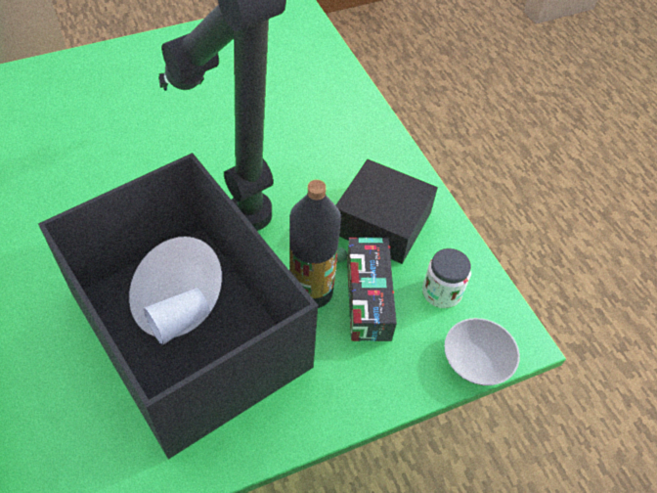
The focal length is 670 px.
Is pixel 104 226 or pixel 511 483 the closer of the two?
pixel 104 226

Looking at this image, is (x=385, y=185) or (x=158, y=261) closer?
(x=158, y=261)

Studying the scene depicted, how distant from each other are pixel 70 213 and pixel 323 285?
0.464 m

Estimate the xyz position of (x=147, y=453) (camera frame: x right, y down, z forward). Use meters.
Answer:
(-0.306, 0.349, 1.130)

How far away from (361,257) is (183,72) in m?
0.474

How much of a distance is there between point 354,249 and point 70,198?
0.633m

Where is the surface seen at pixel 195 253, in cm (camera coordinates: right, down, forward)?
(-24.8, 1.4, 124.8)

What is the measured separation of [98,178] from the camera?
1483 millimetres

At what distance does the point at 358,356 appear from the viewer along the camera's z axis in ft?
4.127

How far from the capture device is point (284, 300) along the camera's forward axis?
1172 millimetres

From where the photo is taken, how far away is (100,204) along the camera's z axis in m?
1.179

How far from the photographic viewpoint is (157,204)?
1273 mm

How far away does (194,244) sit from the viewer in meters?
1.245

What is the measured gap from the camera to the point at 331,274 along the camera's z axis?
1247 mm

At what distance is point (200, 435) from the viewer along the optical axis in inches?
44.85

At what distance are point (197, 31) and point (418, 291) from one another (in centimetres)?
64.4
